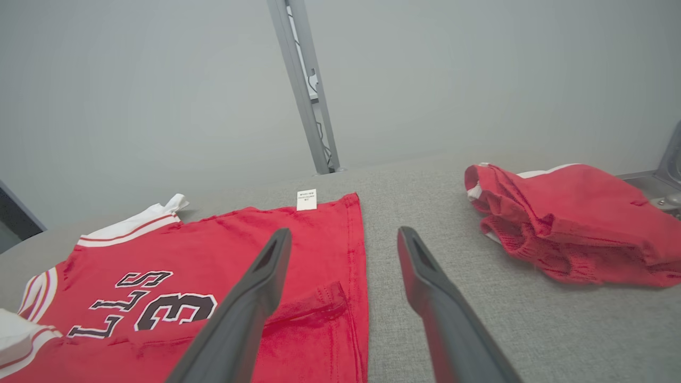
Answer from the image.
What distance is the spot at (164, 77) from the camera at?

Approximately 0.616m

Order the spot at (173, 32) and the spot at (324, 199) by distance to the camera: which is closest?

The spot at (324, 199)

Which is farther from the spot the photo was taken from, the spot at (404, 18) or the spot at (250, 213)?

The spot at (404, 18)

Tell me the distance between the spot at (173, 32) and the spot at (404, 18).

Approximately 0.508m

